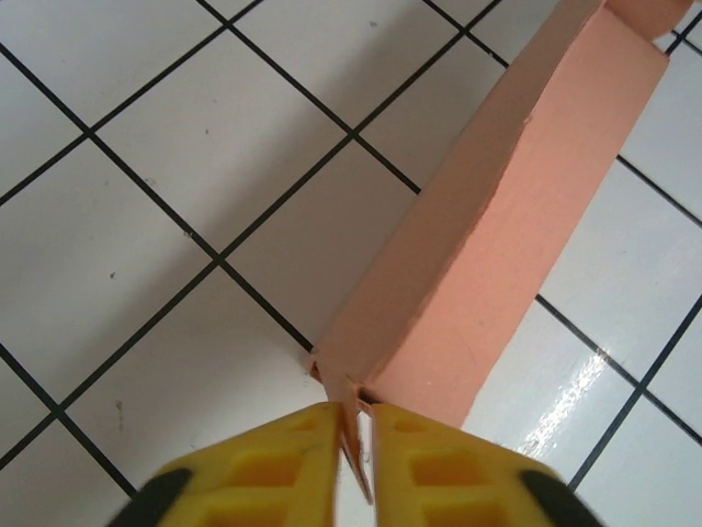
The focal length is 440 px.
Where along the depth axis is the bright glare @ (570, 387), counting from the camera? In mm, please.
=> 216 mm.
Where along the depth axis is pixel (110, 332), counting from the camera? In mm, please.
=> 207 mm.
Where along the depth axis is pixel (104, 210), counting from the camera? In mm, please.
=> 220 mm.
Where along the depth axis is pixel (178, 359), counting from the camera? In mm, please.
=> 206 mm.
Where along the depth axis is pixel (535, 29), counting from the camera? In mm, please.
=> 267 mm.
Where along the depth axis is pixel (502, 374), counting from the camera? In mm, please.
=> 215 mm.
